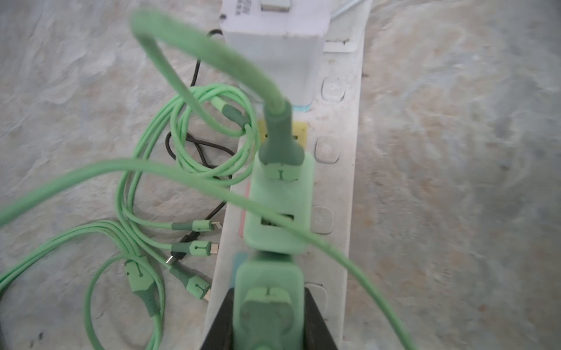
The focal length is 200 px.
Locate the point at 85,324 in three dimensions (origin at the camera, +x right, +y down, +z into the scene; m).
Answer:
(-0.140, 0.096, 0.148)

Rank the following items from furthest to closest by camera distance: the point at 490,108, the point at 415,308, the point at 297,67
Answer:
1. the point at 490,108
2. the point at 415,308
3. the point at 297,67

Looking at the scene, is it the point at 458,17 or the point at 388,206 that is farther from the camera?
the point at 458,17

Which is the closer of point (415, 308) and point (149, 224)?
point (415, 308)

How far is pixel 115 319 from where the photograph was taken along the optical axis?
0.147 meters

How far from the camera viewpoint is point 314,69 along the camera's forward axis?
102 mm

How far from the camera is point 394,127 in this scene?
0.512ft

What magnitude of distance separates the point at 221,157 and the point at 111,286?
0.413 ft

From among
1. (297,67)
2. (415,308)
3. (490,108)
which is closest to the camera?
(297,67)

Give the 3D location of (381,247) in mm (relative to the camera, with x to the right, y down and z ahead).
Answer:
(79, 40, 140)

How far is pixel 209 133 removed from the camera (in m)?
0.170

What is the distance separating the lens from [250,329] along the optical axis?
0.063 m

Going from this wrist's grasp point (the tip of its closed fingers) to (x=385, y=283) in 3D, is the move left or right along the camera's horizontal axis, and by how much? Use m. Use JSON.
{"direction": "right", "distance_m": 0.080}

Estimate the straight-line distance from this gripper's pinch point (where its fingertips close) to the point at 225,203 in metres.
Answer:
0.081

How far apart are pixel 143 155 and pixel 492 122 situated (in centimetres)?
28.1

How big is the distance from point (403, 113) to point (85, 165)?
274 mm

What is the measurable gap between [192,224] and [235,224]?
4.5 cm

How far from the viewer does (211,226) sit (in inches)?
5.85

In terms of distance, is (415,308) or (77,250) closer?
(415,308)

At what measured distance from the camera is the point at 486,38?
0.536ft

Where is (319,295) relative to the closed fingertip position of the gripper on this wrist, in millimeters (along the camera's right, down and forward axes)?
(27, 3, 11)

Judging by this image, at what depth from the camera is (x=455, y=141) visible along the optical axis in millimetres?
150

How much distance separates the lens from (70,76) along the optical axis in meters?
0.197

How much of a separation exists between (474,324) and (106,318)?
256 millimetres

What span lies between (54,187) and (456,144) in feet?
1.025

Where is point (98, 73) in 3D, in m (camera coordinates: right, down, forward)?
(-0.170, -0.108, 0.195)

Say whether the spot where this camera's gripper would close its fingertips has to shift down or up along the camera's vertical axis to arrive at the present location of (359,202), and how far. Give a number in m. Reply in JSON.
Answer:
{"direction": "up", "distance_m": 0.040}
